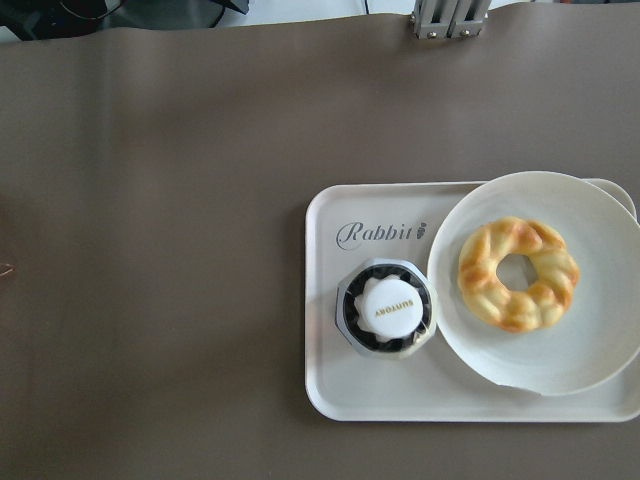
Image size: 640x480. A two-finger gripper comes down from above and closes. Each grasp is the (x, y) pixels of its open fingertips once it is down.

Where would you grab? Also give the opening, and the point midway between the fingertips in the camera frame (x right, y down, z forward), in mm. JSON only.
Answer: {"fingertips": [[379, 247], [397, 369]], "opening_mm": 76, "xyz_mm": [43, 44, 293]}

